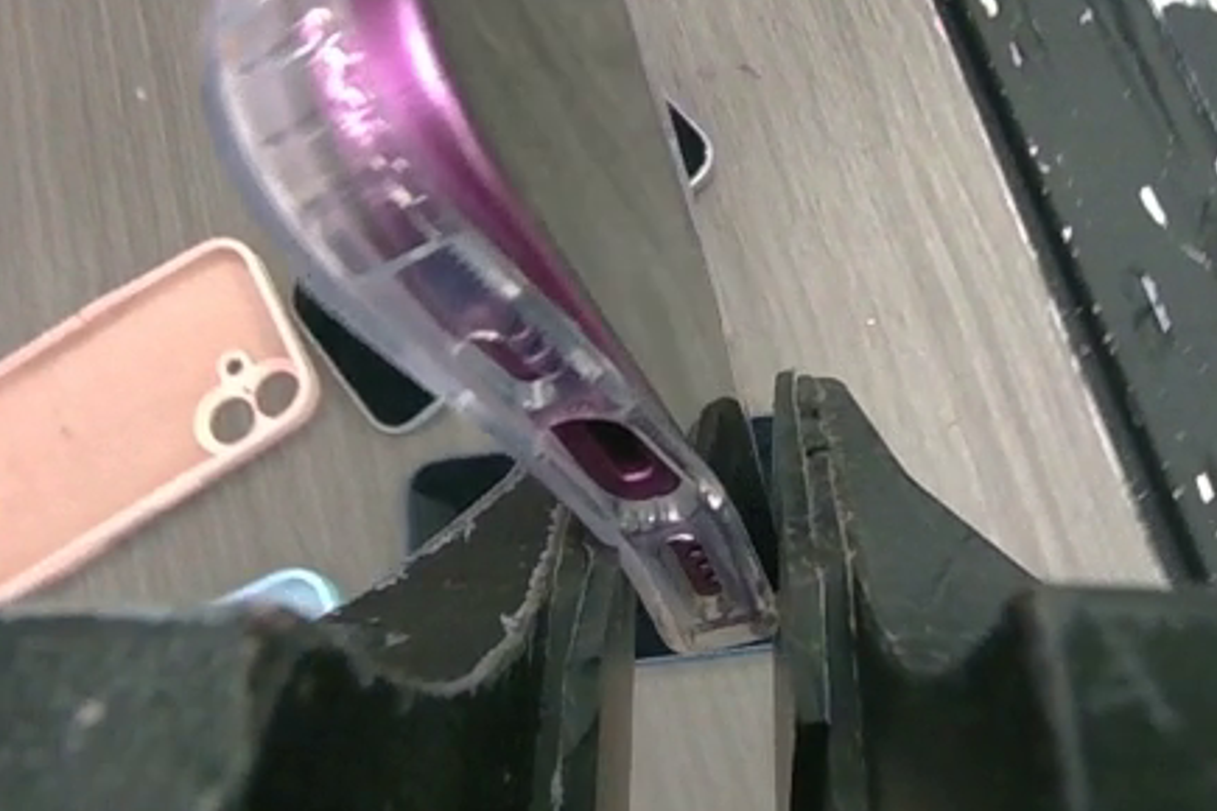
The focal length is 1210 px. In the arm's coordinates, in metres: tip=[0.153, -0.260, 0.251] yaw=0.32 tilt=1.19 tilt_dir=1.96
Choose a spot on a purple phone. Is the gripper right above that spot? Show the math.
Purple phone: pixel (362, 158)
Where the gripper would land: (709, 406)
Error right in the image ≈ -0.006 m
Error up in the image ≈ -0.001 m
Image right, in the arm's axes = (cos(yaw), sin(yaw)) = (cos(0.32), sin(0.32)) = (0.949, 0.315)
Image up, in the arm's axes = (-sin(yaw), cos(yaw)) = (-0.315, 0.949)
Move = error right × image right + error up × image up = -0.006 × (0.949, 0.315) + (-0.001) × (-0.315, 0.949) = (-0.005, -0.003) m
New position = tip + move = (0.153, -0.260) + (-0.005, -0.003) = (0.148, -0.263) m
Distance to move = √((-0.005)² + (-0.003)²) = 0.006 m
Lined up (within 0.02 m)? 0.006 < 0.02, so yes
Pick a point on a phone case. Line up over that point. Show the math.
Phone case: pixel (163, 387)
Where the gripper would land: (709, 406)
Error right in the image ≈ -0.234 m
Error up in the image ≈ 0.057 m
Image right, in the arm's axes = (cos(yaw), sin(yaw)) = (cos(0.32), sin(0.32)) = (0.949, 0.315)
Image up, in the arm's axes = (-sin(yaw), cos(yaw)) = (-0.315, 0.949)
Move = error right × image right + error up × image up = -0.234 × (0.949, 0.315) + 0.057 × (-0.315, 0.949) = (-0.240, -0.020) m
New position = tip + move = (0.153, -0.260) + (-0.240, -0.020) = (-0.087, -0.280) m
Distance to move = √((-0.240)² + (-0.020)²) = 0.241 m
Lined up to begin with (within 0.02 m)? 0.241 ≥ 0.02, so no
